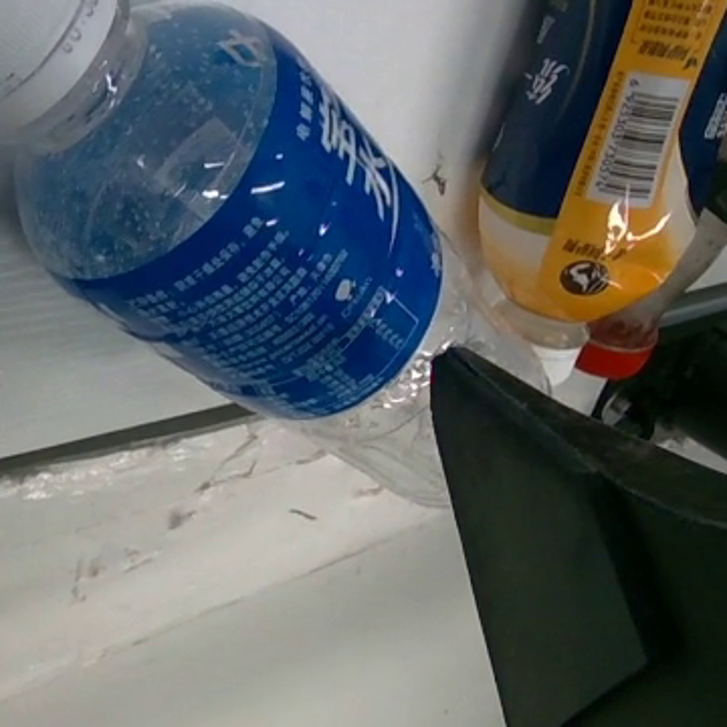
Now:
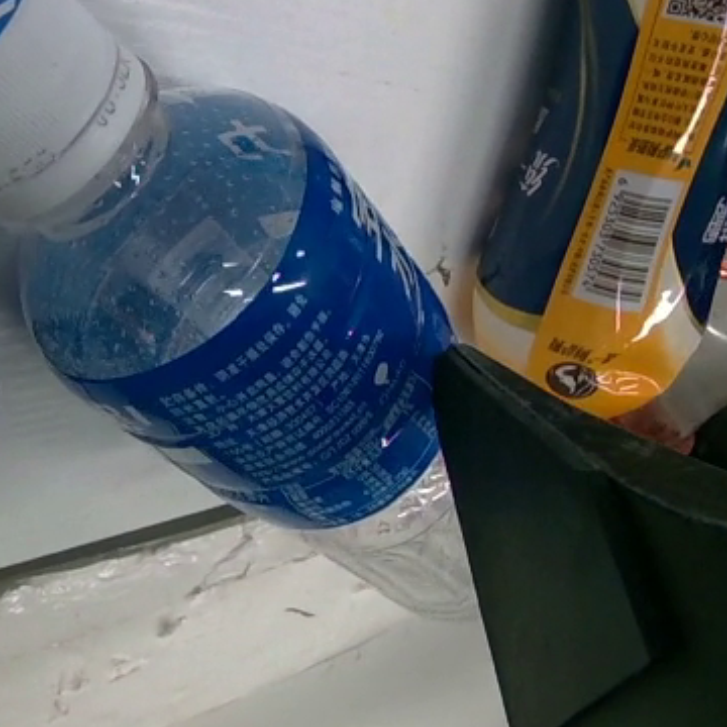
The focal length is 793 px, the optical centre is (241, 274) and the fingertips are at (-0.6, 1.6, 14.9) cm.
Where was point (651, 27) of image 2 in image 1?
out of view
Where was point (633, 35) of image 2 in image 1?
out of view
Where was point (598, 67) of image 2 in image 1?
out of view
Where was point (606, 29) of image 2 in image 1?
out of view
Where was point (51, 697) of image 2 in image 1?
[70, 583]
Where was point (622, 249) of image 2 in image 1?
[633, 148]
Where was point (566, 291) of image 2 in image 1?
[579, 193]
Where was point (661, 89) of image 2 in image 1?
out of view
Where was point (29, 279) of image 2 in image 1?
[23, 188]
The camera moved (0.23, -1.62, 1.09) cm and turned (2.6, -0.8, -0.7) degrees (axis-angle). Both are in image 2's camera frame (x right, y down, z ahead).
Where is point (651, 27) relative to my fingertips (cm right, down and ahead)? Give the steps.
Same point in image 1: out of view, so can't triangulate
Estimated depth ≈ 18.8 cm
Right of the camera = (x - centre x) · depth / focal length = (651 - 241) · 18.8 / 793 = 9.7 cm
Down from the camera = (y - centre y) · depth / focal length = (27 - 274) · 18.8 / 793 = -5.9 cm
From the fingertips = (right, down, depth) - fingertips = (9.7, -5.9, 18.8) - (-0.6, 1.6, 14.9) = (10.3, -7.5, 3.9) cm
Between the fingers? no
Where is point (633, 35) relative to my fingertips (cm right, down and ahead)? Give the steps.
Same point in image 1: out of view, so can't triangulate
Estimated depth ≈ 19.1 cm
Right of the camera = (x - centre x) · depth / focal length = (633 - 241) · 19.1 / 793 = 9.4 cm
Down from the camera = (y - centre y) · depth / focal length = (35 - 274) · 19.1 / 793 = -5.8 cm
From the fingertips = (right, down, depth) - fingertips = (9.4, -5.8, 19.1) - (-0.6, 1.6, 14.9) = (10.0, -7.4, 4.2) cm
Between the fingers? no
